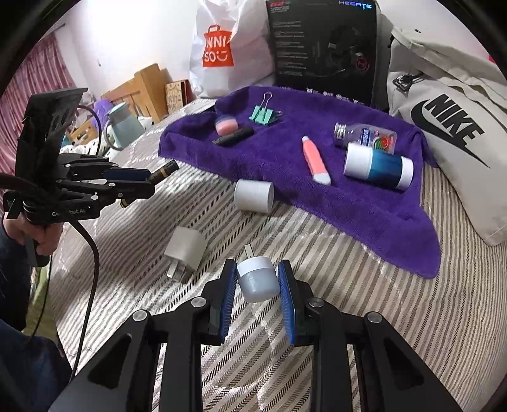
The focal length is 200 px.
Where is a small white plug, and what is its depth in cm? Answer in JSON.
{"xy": [256, 280], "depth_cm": 10.1}
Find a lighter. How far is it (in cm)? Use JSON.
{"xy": [164, 170], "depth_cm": 19.0}
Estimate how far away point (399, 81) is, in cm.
19.3
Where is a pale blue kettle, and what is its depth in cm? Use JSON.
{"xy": [124, 123], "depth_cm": 52.5}
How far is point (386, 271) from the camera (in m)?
0.133
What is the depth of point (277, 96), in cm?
31.4
